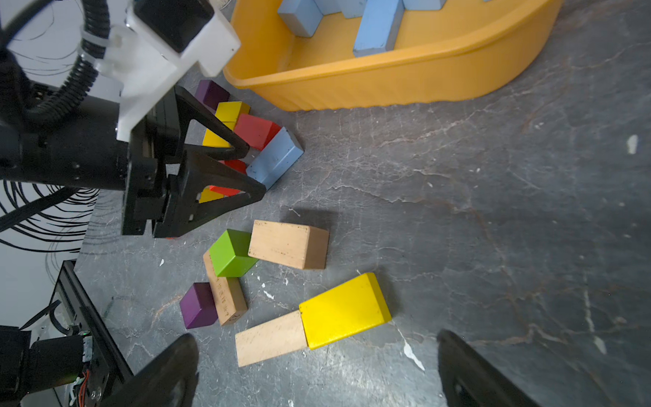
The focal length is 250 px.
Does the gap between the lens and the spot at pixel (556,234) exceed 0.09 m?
yes

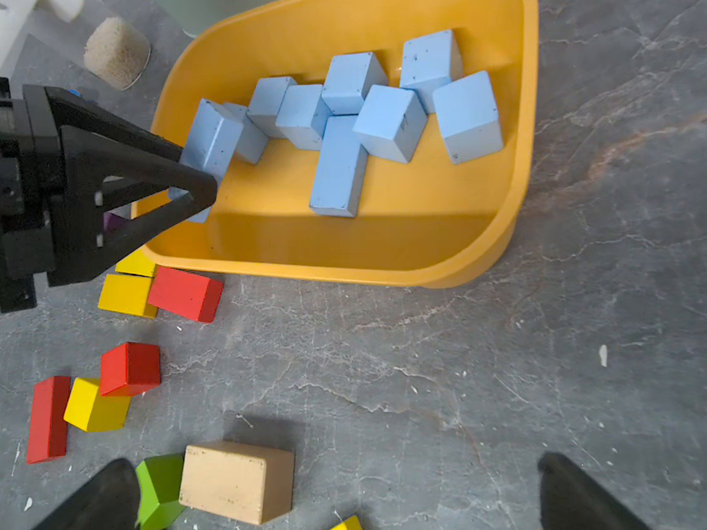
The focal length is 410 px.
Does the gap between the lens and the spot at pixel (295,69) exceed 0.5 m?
no

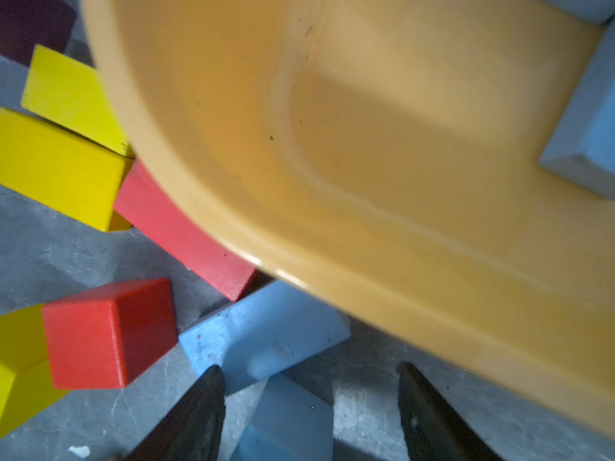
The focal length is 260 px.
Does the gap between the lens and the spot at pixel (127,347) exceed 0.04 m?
yes

